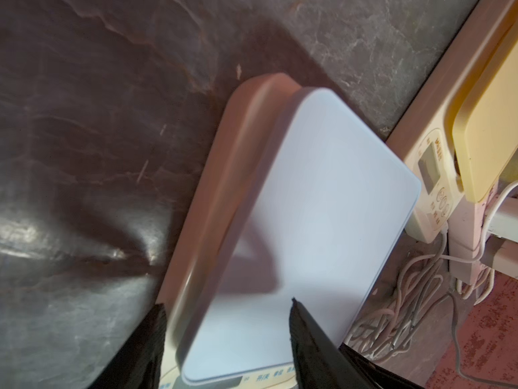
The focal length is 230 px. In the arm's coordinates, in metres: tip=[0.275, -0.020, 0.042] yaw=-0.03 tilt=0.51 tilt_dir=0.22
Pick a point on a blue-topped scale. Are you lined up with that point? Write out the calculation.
Blue-topped scale: pixel (309, 202)
Spot straight below the gripper: (228, 314)
Offset right in the image ≈ 0.039 m
Offset up in the image ≈ 0.040 m
Image right, in the arm's axes = (cos(yaw), sin(yaw)) = (cos(-0.03), sin(-0.03)) = (1.000, -0.030)
Image up, in the arm's axes = (-sin(yaw), cos(yaw)) = (0.030, 1.000)
Move = offset right × image right + offset up × image up = 0.039 × (1.000, -0.030) + 0.040 × (0.030, 1.000) = (0.040, 0.039) m
New position = tip + move = (0.275, -0.020) + (0.040, 0.039) = (0.315, 0.019) m
Distance to move = √(0.040² + 0.039²) = 0.056 m
Lined up (within 0.02 m)? 0.056 ≥ 0.02, so no
